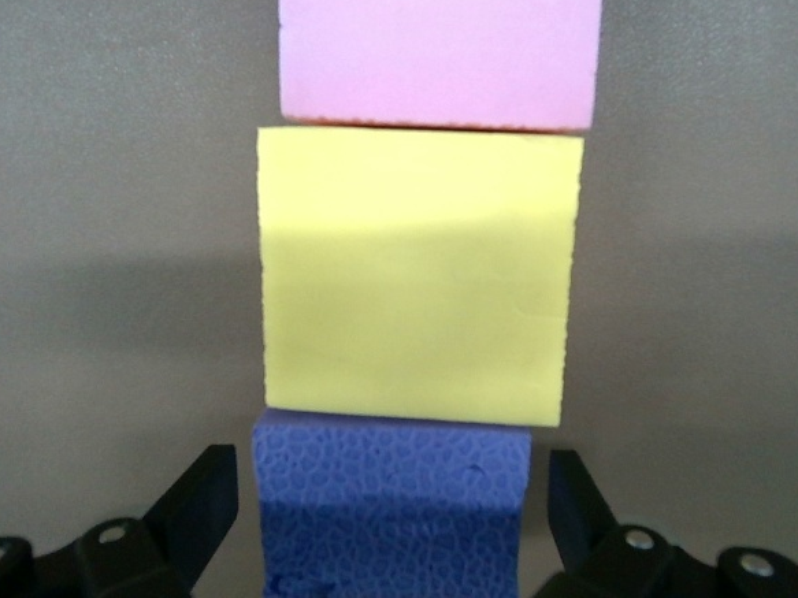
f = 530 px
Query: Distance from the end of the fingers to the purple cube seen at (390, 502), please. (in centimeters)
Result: about 4.0 centimeters
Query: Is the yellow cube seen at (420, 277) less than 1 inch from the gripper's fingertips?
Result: no
